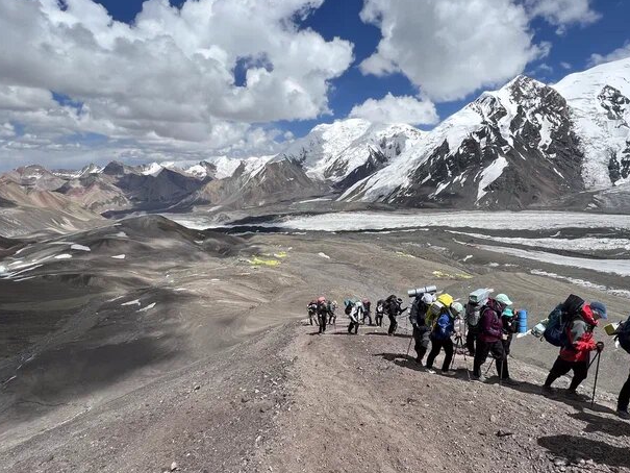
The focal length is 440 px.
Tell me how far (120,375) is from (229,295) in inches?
600

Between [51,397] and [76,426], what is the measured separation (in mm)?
11875

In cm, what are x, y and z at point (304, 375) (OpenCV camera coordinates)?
(-25, 343, 1073)

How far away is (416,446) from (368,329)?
1360 cm

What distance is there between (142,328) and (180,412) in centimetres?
2315

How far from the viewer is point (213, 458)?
24.6ft

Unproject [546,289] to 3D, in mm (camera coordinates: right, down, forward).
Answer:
(22785, 5273, 42792)

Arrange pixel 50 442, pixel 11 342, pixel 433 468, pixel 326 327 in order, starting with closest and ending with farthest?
pixel 433 468, pixel 50 442, pixel 326 327, pixel 11 342

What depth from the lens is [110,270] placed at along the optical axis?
5888cm

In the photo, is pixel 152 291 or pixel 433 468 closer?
pixel 433 468

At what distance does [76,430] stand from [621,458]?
527 inches

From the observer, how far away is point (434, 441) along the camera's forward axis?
7.53 m

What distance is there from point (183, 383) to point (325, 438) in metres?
8.24

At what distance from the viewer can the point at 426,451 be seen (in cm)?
723

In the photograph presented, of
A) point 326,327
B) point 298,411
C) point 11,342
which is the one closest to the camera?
point 298,411

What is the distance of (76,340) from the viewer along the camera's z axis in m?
30.6

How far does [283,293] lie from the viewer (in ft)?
135

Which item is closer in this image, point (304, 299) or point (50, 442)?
point (50, 442)

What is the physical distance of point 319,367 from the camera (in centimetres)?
1165

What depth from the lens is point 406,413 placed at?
8.67 m

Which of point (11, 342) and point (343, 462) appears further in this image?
point (11, 342)

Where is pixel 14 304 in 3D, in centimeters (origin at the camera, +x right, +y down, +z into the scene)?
(-2950, 683, 4428)

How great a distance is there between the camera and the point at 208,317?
106 feet
